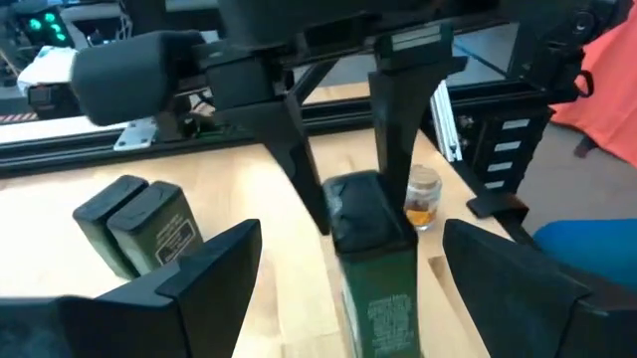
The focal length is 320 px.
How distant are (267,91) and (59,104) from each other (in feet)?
8.344

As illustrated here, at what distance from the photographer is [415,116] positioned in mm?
132

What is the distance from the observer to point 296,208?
0.365 meters

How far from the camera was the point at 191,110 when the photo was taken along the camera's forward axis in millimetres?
463

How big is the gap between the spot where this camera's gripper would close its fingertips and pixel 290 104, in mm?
60

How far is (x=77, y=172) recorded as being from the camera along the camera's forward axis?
44.2 cm

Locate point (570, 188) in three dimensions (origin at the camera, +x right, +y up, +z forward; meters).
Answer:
(1.206, -0.029, 1.542)

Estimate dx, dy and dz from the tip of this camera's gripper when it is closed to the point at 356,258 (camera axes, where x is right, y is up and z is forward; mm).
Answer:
(3, -8, 6)

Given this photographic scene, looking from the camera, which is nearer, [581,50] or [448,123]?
[448,123]

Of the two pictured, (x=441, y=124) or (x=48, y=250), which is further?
(x=441, y=124)

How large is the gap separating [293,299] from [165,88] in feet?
0.703

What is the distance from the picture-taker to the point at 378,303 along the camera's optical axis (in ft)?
0.415

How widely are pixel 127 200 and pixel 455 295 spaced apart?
0.288 metres

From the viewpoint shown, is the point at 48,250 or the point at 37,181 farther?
the point at 37,181

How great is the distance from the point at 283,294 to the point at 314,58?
0.695ft

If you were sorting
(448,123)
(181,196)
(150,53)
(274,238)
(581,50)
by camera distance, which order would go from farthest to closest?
(581,50)
(448,123)
(274,238)
(181,196)
(150,53)

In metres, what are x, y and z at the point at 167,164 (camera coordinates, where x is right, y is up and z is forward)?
(-0.214, 0.025, 0.447)

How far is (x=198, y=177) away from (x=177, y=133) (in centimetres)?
7.8

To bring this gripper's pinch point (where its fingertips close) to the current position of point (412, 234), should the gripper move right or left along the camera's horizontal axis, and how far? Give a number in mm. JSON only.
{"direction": "right", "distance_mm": 23}

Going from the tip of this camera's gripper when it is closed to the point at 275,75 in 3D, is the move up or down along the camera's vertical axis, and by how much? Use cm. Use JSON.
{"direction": "up", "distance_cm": 6.2}

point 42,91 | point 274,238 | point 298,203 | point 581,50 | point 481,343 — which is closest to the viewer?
point 481,343

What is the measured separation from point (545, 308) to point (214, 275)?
69 millimetres

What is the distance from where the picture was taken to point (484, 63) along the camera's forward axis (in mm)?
2772

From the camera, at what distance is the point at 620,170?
163.2 cm

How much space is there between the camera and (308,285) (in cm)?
28.6

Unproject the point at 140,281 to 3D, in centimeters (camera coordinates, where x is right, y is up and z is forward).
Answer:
(-3.6, -2.0, 6.5)

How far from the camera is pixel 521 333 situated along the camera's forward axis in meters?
0.071
